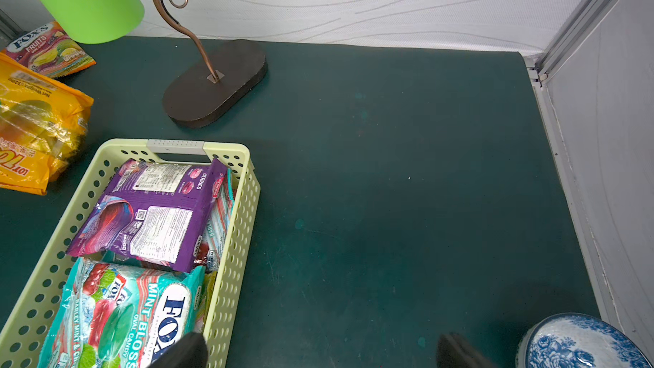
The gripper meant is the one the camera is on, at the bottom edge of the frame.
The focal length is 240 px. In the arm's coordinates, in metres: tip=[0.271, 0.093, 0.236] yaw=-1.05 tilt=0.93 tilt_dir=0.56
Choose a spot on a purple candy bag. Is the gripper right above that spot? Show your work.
Purple candy bag: at (145, 222)
Spot straight below the gripper: (326, 343)
Offset right in the image ~ -0.220 m
Offset up in the image ~ 0.121 m
Image right, in the arm's axes = (cos(yaw), sin(yaw)) = (cos(-1.05), sin(-1.05)) = (0.498, -0.867)
Image up, in the arm's axes = (-sin(yaw), cos(yaw)) = (0.867, 0.498)
Move = offset right * image right + offset up * image up = -0.220 * (0.498, -0.867) + 0.121 * (0.867, 0.498) = (-0.005, 0.251) m
Target = tip + move = (0.271, 0.093) + (-0.005, 0.251) = (0.266, 0.344) m
Distance to move = sqrt((-0.005)**2 + 0.251**2) = 0.251 m
Lined up (within 0.02 m)? 0.251 >= 0.02, so no
